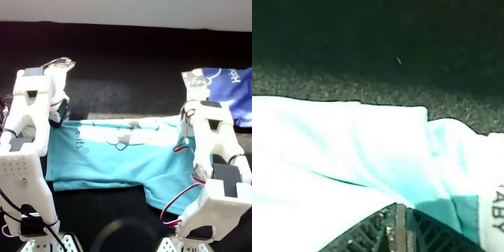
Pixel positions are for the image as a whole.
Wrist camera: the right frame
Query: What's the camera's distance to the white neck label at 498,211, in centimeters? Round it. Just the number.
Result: 11
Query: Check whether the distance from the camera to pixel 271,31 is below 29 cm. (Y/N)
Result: Y.
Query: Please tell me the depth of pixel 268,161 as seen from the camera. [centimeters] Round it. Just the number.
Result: 13
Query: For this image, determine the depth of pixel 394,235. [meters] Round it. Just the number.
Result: 0.12
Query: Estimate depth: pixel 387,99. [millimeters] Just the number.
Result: 126
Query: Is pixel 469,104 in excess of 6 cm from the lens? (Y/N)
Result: Y.
